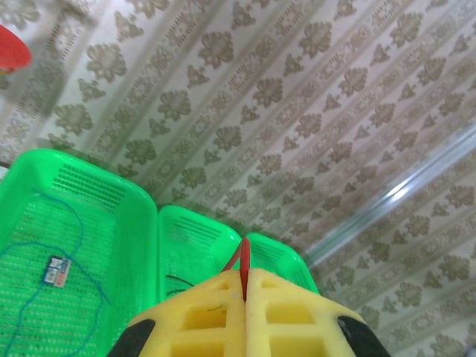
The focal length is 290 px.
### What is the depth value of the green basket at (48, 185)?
568 millimetres

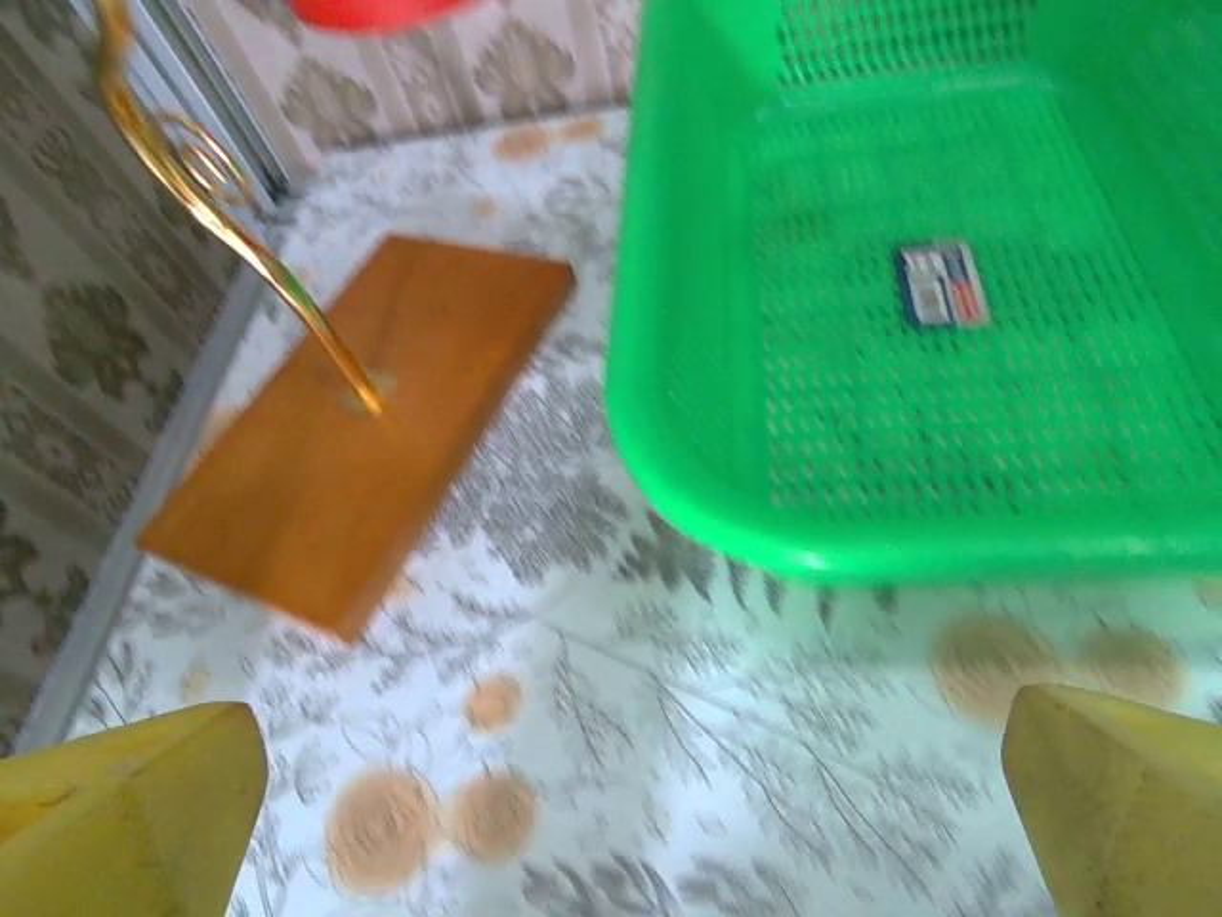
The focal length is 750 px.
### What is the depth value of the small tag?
341 millimetres

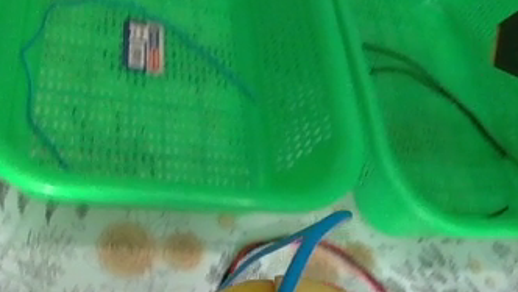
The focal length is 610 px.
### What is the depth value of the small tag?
528 millimetres

